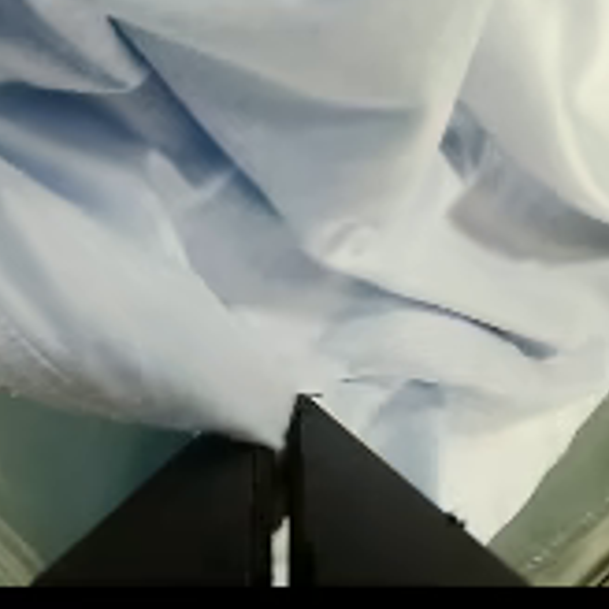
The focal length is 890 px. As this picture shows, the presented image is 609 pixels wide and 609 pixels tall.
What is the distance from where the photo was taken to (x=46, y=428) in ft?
0.713

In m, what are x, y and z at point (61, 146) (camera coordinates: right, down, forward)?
(-0.050, -0.033, 0.183)

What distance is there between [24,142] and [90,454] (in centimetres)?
9.0

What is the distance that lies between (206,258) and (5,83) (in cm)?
7.4

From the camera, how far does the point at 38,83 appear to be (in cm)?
17.2

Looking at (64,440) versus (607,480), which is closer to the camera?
(64,440)

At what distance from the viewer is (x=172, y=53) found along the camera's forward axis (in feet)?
0.593

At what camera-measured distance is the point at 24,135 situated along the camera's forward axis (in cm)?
17.7

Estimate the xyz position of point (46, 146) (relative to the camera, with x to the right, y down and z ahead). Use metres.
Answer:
(-0.052, -0.032, 0.180)

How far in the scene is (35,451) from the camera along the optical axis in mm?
218

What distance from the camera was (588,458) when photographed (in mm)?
533

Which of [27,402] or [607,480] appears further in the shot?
[607,480]

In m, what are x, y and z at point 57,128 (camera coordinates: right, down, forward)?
(-0.051, -0.036, 0.182)

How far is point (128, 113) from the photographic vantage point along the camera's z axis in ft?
0.632

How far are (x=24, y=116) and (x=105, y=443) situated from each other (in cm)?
9.4

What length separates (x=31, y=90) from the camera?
0.176 metres

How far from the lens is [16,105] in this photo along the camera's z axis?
175 mm

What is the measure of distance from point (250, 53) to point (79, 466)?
0.116 meters

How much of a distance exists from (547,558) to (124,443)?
14.98 inches

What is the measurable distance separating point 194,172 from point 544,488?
1.150 ft
